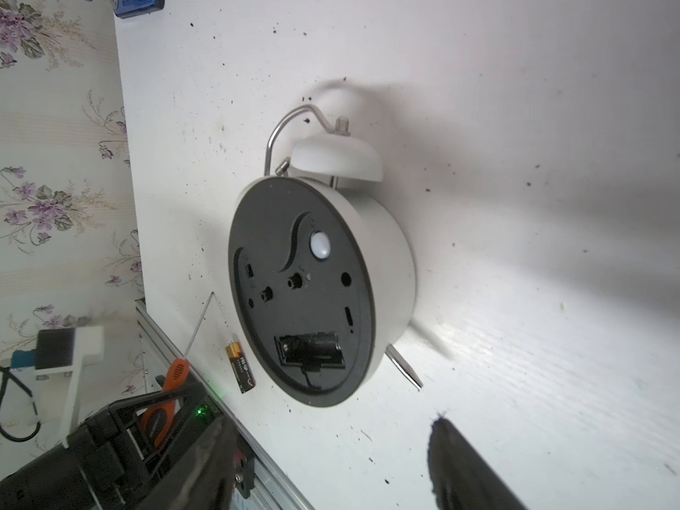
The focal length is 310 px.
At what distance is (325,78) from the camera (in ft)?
0.629

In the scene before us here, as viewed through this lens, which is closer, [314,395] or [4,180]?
[314,395]

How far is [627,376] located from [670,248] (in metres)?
0.047

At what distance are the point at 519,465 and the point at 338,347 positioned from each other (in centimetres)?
10.3

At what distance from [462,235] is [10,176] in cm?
61.0

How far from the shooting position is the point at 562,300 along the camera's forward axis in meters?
0.131

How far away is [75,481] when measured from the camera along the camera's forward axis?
8.77 inches

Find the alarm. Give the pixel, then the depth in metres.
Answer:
[311,291], 0.155 metres

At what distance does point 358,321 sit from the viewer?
0.136 meters

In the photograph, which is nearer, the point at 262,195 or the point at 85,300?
the point at 262,195

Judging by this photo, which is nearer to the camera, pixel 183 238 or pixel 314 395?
pixel 314 395

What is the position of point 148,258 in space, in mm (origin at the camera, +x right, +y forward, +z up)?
(-315, 488, -6)

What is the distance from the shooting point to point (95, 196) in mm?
501

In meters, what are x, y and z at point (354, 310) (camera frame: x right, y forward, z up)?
(0.006, 0.137, -0.023)

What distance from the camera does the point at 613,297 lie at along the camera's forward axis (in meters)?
0.120

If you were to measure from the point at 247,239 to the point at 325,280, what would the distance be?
0.200 ft

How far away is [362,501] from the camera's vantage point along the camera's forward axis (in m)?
0.233

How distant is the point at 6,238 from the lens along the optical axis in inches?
17.10
